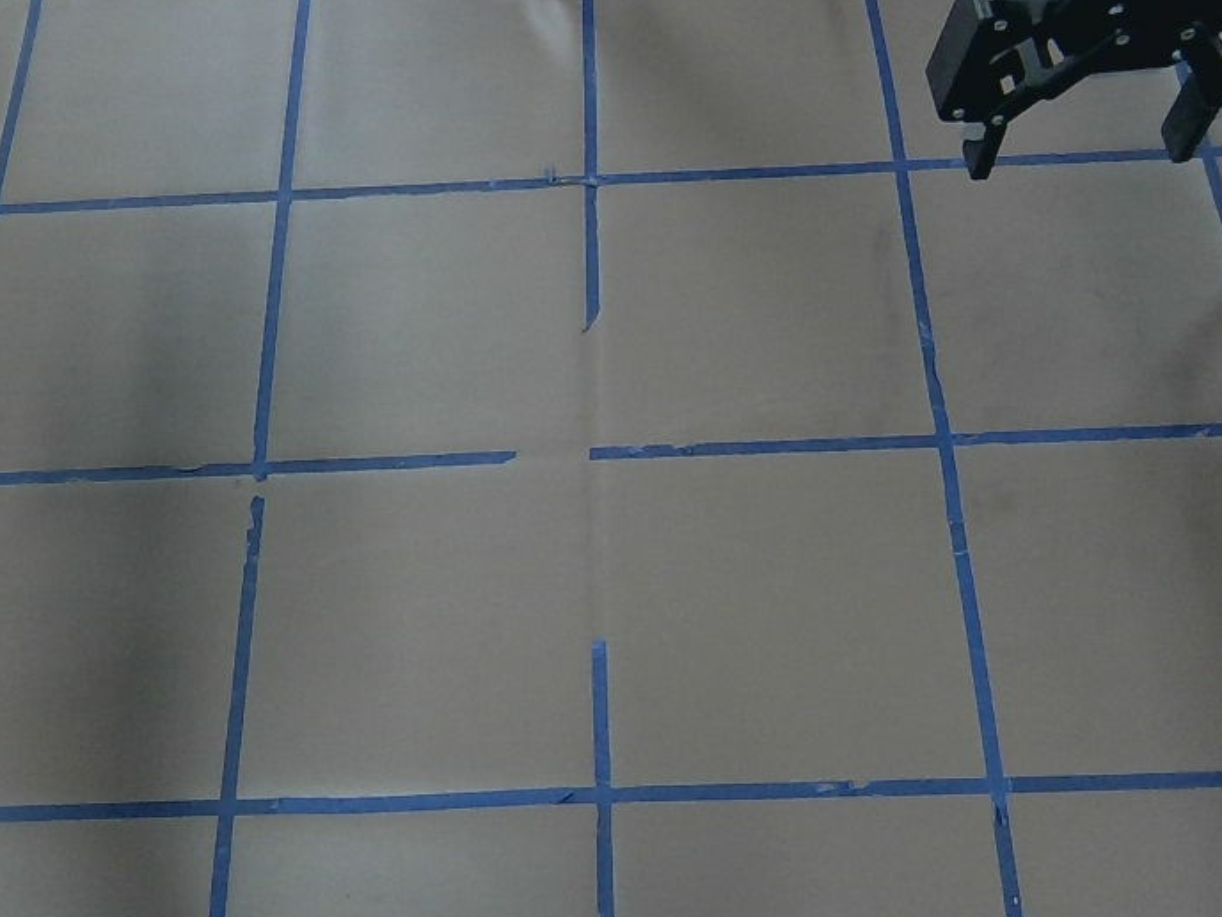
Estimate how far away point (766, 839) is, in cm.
76.9
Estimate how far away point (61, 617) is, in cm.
86.0
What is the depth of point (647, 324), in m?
0.93
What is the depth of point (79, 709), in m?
0.83
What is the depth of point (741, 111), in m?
1.00
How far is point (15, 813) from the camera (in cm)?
80.1
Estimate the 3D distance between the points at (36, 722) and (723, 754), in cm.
45.5
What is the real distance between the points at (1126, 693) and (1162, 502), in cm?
13.9
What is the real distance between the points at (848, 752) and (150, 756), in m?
0.45
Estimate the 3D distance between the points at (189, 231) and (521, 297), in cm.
27.6
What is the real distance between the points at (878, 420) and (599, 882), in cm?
37.3
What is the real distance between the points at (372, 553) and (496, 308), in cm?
21.3
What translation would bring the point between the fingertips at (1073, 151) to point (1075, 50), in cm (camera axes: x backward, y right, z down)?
7.7, -3.1, -2.0
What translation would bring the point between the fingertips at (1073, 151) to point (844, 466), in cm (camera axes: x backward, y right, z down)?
-29.6, -4.0, 14.3
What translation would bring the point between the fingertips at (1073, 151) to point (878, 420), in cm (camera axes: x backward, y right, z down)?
-31.3, -1.2, 11.0
